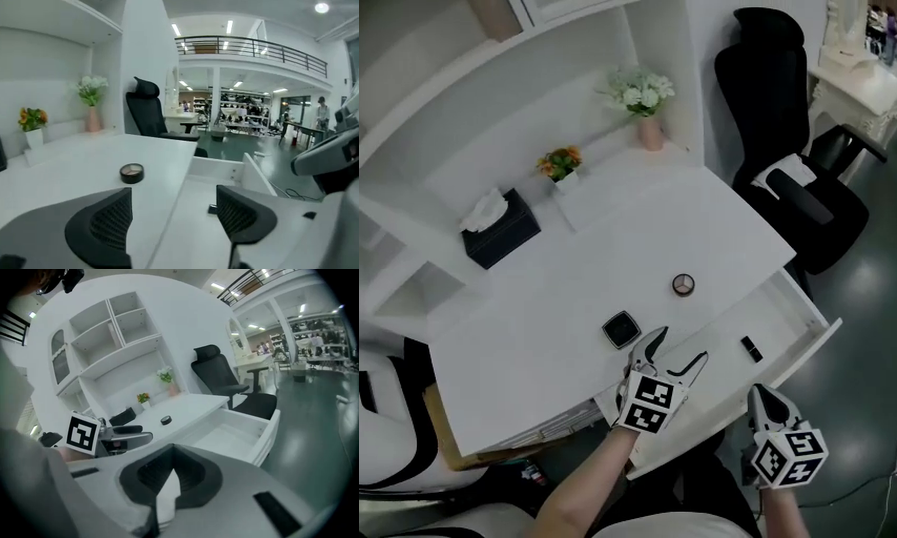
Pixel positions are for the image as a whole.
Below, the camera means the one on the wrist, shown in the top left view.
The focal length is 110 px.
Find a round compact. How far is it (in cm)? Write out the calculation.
Location: (132, 172)
Endpoints: (119, 174), (143, 174)
Apparent size = 143 - 119 = 24 px
Physical size ≈ 4.4 cm
Depth = focal length · physical size / apparent size = 110 · 4.4 / 24 = 20.2 cm
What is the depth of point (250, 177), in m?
0.296
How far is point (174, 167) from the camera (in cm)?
25.5
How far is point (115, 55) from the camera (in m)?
0.422
